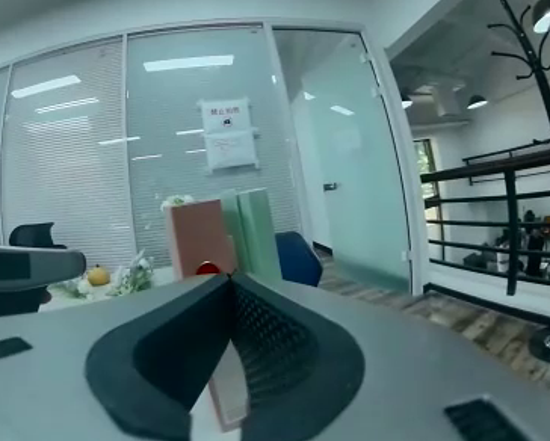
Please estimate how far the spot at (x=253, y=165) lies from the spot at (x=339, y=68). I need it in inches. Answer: 54.1 in
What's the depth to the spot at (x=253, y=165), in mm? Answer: 1460 mm
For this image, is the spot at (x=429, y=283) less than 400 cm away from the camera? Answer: yes
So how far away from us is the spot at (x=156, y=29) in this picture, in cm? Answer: 113.8 cm
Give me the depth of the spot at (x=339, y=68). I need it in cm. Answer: 186.3 cm
